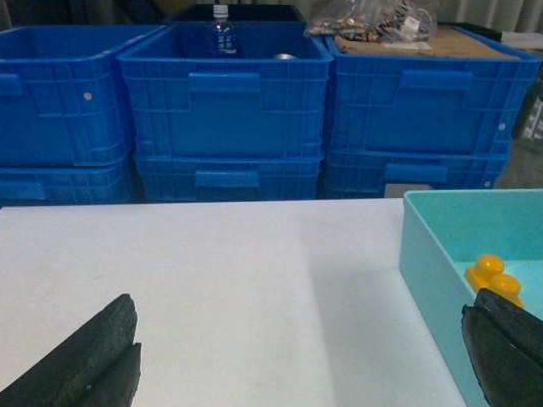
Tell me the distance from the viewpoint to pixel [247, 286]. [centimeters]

Somewhere near 46.8 centimeters.

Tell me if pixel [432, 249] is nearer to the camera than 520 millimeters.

yep

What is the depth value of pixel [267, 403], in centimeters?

The camera is 33.9 centimeters from pixel [267, 403].

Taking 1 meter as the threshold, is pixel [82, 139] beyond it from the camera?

nope

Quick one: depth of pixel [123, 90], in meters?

Maybe 0.619 meters.

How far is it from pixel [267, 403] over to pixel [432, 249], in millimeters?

That's roughly 203 millimeters.

